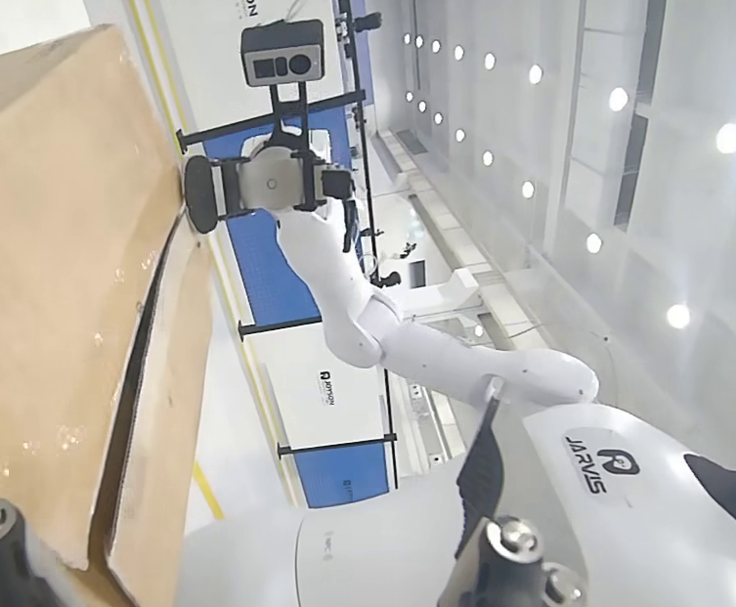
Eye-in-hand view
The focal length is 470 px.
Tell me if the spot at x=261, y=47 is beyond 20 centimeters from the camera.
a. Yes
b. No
a
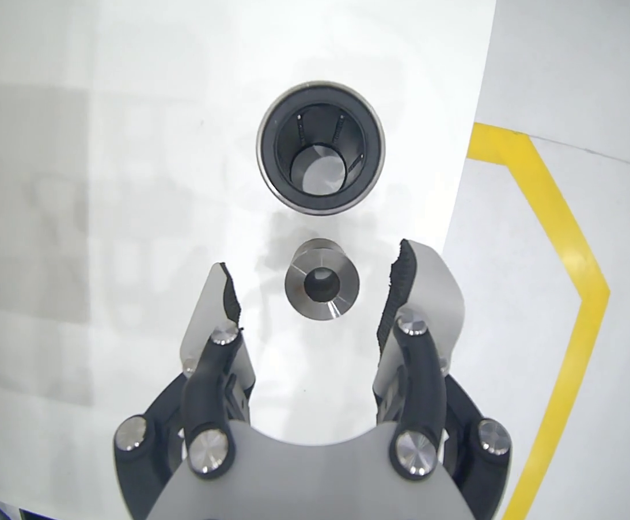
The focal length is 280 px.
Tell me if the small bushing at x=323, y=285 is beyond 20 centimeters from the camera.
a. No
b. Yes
a
